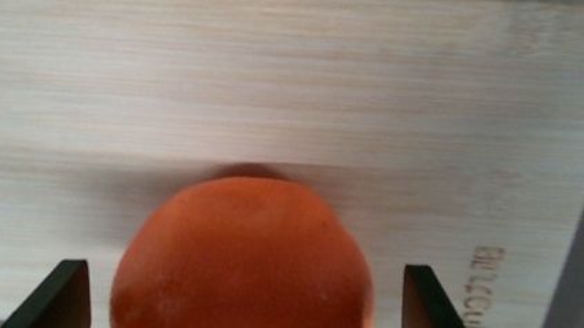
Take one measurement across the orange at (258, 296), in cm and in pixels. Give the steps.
Real size ≈ 6.8 cm
Edges: (111, 296), (371, 296)
Apparent size = 371 - 111 = 260 px
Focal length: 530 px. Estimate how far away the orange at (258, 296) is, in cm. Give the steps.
Depth = focal length × real size / apparent size = 530 × 6.8 / 260 = 13.9 cm
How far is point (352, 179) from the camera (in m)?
0.17
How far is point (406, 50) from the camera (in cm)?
15.3
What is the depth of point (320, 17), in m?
0.15
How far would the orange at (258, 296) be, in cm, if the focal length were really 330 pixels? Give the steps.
Depth = focal length × real size / apparent size = 330 × 6.8 / 260 = 8.6 cm
